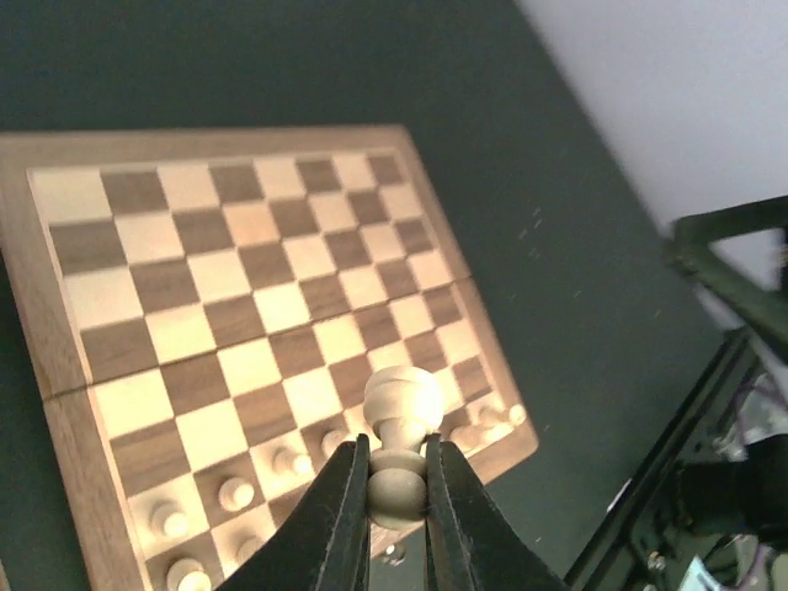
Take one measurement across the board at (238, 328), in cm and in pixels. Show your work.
Physical span ≈ 28.6 cm
Edge pixels: (39, 381), (466, 268)
Span in the image = √((466 - 39)² + (381 - 268)²) = 442 px
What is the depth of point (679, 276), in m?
0.62
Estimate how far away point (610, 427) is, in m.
0.46
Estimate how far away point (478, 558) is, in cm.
5.3
